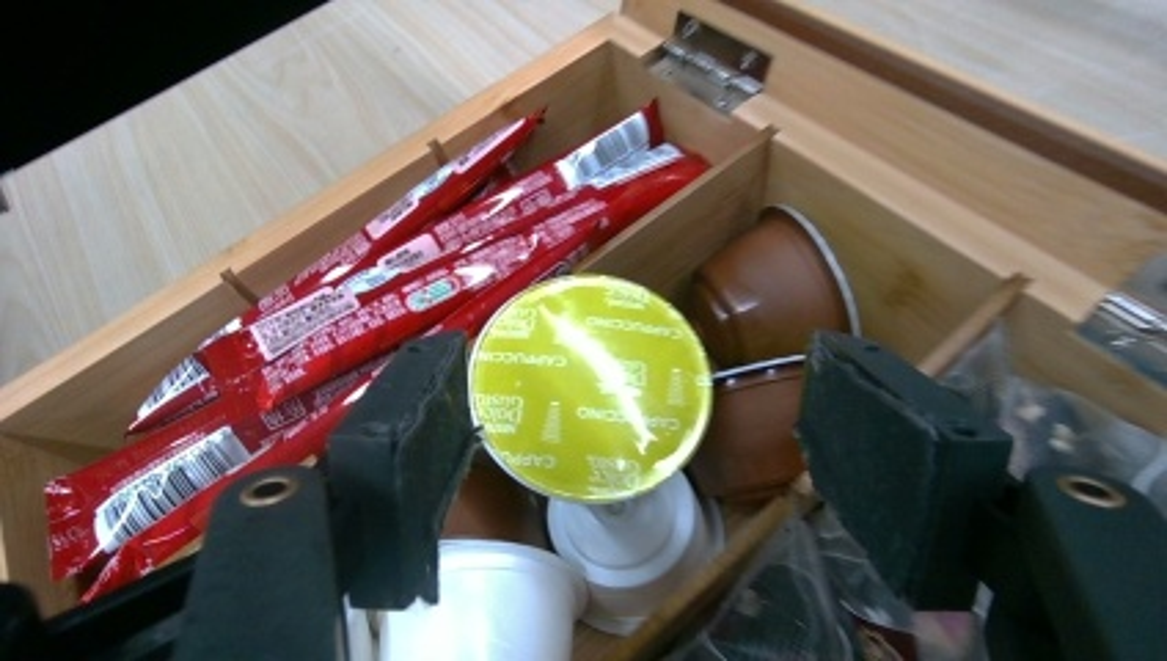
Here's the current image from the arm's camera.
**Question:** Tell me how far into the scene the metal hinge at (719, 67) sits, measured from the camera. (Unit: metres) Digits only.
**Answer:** 0.178

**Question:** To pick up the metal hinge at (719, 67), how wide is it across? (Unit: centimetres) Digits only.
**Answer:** 2.0

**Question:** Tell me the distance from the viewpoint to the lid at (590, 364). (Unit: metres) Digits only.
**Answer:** 0.131

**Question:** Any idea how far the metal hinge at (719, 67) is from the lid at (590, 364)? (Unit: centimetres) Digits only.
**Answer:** 10.5

